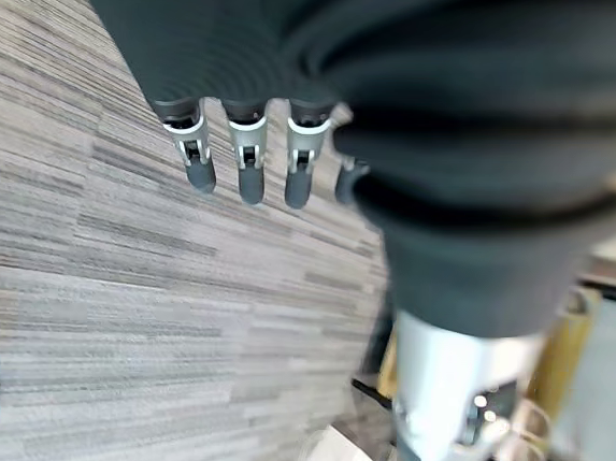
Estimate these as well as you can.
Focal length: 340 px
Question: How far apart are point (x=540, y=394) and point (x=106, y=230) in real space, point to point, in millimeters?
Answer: 1257 millimeters.

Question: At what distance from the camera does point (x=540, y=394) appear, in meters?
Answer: 1.014 meters.

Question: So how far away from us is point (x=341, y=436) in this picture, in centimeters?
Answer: 111.9 centimeters.

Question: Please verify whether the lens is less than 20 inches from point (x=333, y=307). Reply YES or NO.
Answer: NO.

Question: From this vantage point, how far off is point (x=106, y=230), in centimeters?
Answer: 57.7 centimeters.

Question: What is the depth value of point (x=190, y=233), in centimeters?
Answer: 69.0 centimeters.

